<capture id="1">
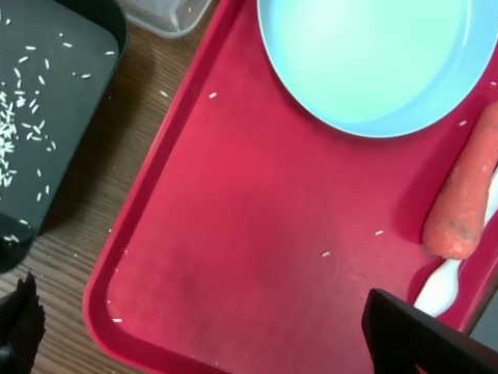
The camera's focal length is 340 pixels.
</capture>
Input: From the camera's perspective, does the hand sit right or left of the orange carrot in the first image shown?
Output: Left.
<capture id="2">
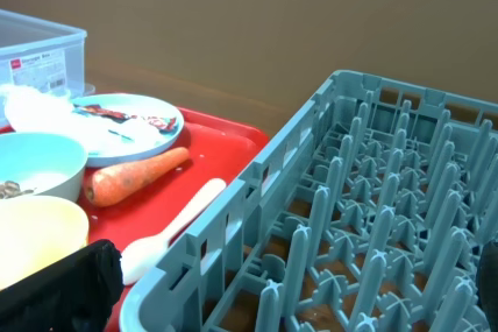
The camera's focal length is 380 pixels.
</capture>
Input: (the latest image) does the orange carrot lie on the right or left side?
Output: Left.
